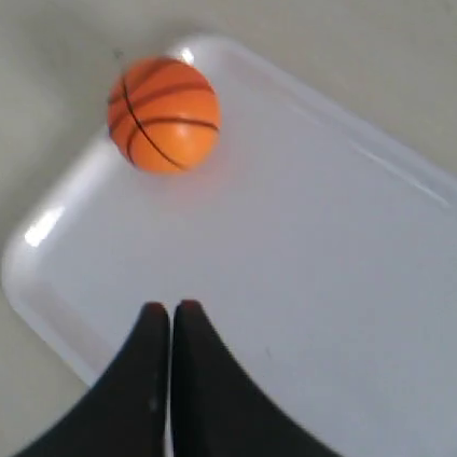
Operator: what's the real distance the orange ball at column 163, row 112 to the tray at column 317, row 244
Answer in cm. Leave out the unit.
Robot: 10.7
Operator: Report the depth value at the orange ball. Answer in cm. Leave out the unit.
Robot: 25.1
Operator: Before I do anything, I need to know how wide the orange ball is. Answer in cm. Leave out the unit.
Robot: 5.6
